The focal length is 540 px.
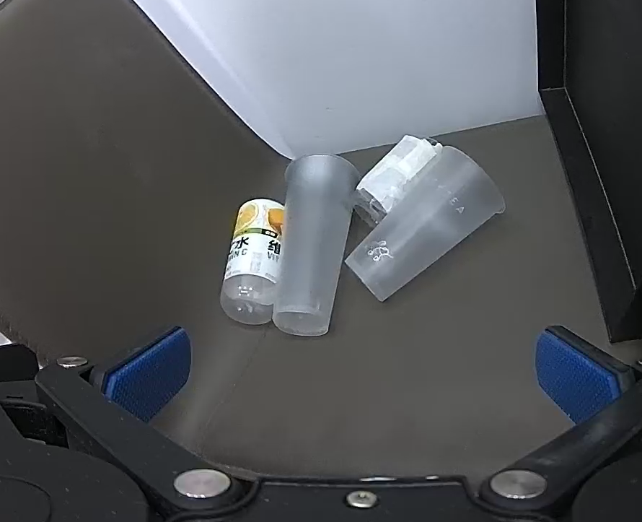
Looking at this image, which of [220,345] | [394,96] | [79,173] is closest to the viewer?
[79,173]

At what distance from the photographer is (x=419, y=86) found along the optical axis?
1.914 ft

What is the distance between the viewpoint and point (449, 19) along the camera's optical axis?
20.01 inches

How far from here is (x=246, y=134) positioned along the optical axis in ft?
2.082

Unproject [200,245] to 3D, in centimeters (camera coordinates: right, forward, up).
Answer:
(-12.5, 54.8, 1.5)

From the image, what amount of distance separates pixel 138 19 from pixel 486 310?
0.472 meters

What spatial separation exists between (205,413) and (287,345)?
0.100 m

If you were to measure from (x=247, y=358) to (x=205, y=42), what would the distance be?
0.366m

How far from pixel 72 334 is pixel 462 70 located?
47.8 cm

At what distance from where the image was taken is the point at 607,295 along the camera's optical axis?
38.0 centimetres

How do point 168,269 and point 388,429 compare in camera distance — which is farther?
point 168,269

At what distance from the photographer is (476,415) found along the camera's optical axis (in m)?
0.383

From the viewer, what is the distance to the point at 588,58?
1.354 feet

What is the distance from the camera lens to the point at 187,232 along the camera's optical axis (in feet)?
1.773

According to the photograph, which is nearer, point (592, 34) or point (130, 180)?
point (592, 34)

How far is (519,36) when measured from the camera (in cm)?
50.3

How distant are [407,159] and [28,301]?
14.48 inches

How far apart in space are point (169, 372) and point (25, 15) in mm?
470

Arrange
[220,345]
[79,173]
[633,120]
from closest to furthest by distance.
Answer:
[633,120], [79,173], [220,345]

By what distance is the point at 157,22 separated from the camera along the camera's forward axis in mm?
578

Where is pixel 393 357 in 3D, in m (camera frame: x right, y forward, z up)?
(0.060, 0.445, -0.082)

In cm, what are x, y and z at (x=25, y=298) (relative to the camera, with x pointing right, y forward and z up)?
(-24.3, 39.3, -3.5)

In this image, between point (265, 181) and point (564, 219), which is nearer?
point (564, 219)
